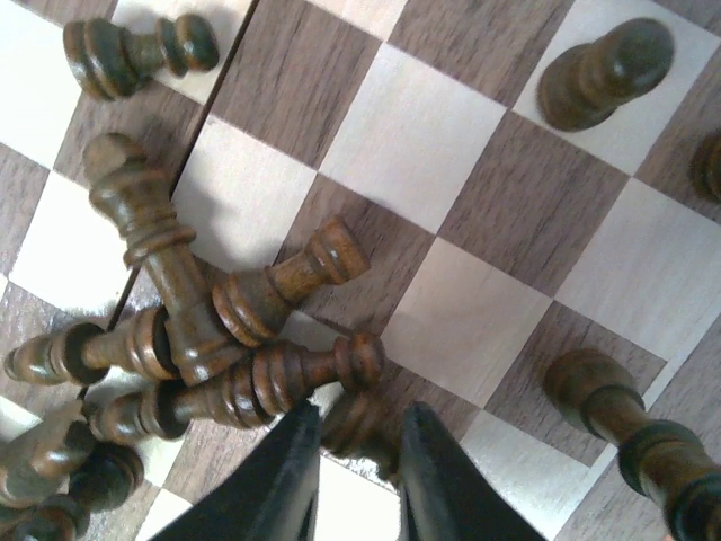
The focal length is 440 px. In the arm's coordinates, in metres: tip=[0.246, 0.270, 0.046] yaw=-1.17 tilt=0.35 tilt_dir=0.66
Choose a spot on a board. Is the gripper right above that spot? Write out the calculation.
Board: at (451, 327)
Going straight down, the gripper lands at: (367, 418)
Error right in the picture ~ 0.018 m
Error up in the picture ~ 0.017 m
Picture right, in the arm's axes = (cos(yaw), sin(yaw)) = (cos(-1.17), sin(-1.17)) = (0.390, -0.921)
Picture up, in the arm's axes = (-sin(yaw), cos(yaw)) = (0.921, 0.390)
Move = error right * picture right + error up * picture up = 0.018 * (0.390, -0.921) + 0.017 * (0.921, 0.390) = (0.023, -0.010) m
New position = tip + move = (0.246, 0.270) + (0.023, -0.010) = (0.269, 0.260) m
Distance to move = sqrt(0.023**2 + (-0.010)**2) = 0.025 m
Lined up (within 0.02 m)? 0.025 >= 0.02, so no
